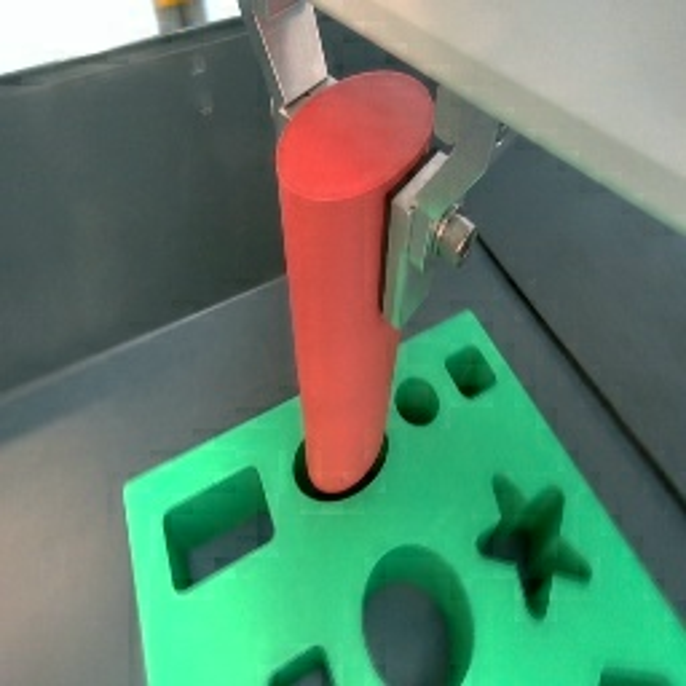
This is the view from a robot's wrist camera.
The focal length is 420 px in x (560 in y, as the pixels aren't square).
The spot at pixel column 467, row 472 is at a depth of 23 centimeters.
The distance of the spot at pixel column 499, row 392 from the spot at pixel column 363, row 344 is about 15 centimeters.
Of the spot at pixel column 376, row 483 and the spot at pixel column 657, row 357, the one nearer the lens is the spot at pixel column 376, row 483.
